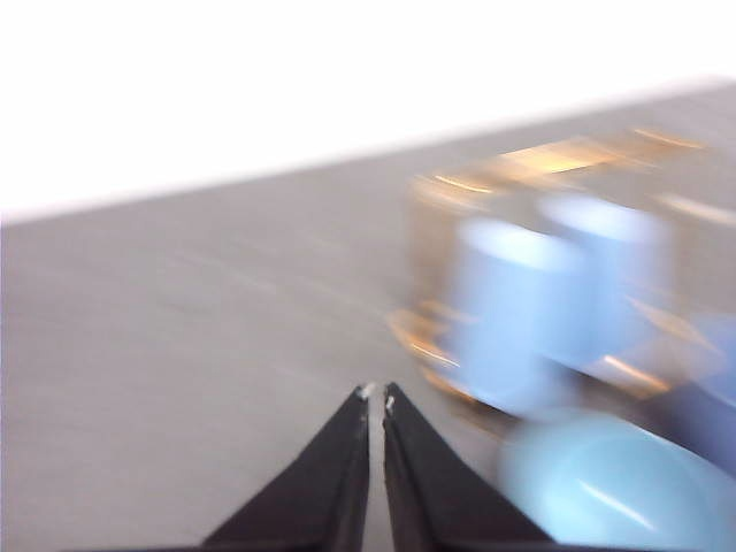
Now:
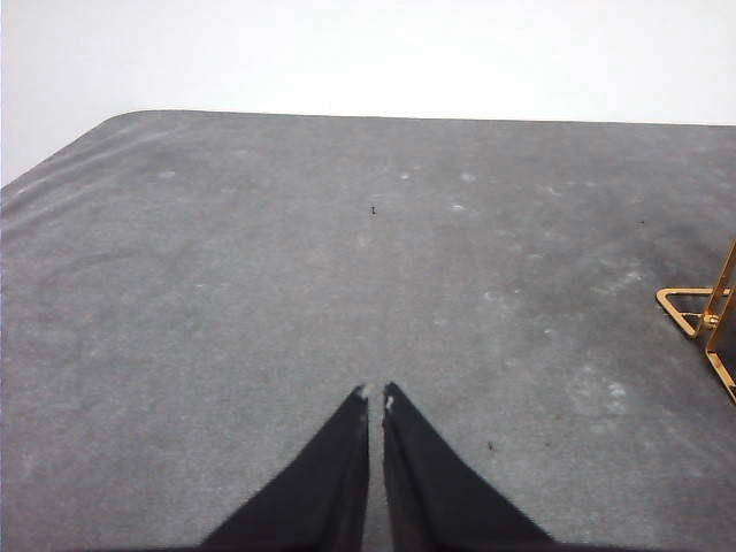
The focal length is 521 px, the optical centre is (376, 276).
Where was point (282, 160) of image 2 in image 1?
[81, 269]
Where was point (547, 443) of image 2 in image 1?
hidden
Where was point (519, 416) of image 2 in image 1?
hidden
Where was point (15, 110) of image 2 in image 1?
out of view
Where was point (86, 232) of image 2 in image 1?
out of view
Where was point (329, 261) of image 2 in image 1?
[151, 377]
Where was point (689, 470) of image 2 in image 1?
hidden
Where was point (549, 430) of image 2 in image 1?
hidden
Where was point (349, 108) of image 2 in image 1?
[134, 188]
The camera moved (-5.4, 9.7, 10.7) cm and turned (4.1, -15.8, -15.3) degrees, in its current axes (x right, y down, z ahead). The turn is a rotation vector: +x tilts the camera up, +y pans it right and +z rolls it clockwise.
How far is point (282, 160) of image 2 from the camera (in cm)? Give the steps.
Same point in image 1: (81, 269)
Lens distortion: small
With the camera's turn undone = (81, 269) rotated by (-4.1, 15.8, 15.3) degrees = (254, 253)
Disparity in y = 253 − 160 = 93 px
Pixels from centre = 253 − 276 = -23 px
Depth = (focal length × move down − pixels from centre × move ahead) ÷ disparity = (521 × 9.7 − (-23) × 10.7) ÷ 93 = (5053.7 − (-246.1)) ÷ 93 = 5299.8 ÷ 93 = 57.0 cm
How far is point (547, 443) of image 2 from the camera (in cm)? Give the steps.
Same point in image 1: hidden, so can't triangulate
Depth ≈ 25.8 cm
